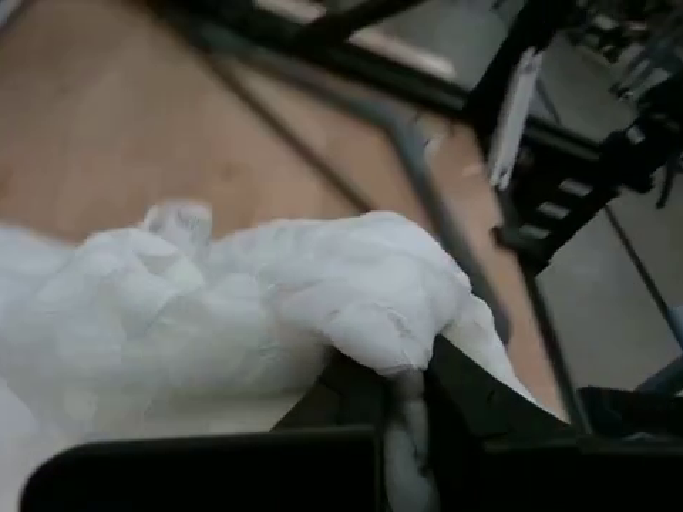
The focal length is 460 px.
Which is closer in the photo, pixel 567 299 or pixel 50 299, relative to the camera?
pixel 50 299

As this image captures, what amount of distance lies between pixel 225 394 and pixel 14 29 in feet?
1.324

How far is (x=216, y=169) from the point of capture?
34.6 cm

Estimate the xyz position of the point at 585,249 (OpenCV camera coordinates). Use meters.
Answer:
(1.209, -0.032, 2.244)

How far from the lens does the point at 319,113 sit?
45.4 centimetres

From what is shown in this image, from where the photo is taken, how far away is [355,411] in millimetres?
65

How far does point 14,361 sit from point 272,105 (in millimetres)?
326

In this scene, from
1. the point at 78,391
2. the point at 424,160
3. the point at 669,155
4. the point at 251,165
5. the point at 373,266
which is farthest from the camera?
the point at 669,155

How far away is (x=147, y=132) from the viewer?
1.134 ft

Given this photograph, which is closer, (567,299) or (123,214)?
(123,214)

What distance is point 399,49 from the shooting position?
2.081 feet

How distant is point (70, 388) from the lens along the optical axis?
0.487ft

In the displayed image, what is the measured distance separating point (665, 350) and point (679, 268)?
805mm

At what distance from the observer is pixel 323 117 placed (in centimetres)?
45.2

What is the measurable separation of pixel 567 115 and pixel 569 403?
365.5 cm

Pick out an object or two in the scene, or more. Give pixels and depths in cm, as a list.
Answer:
- white cloth (383,339): 8.2 cm

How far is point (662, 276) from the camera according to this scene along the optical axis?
2.359 metres

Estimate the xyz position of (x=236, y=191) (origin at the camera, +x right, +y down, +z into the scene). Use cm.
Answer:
(-7.6, -4.7, 33.9)
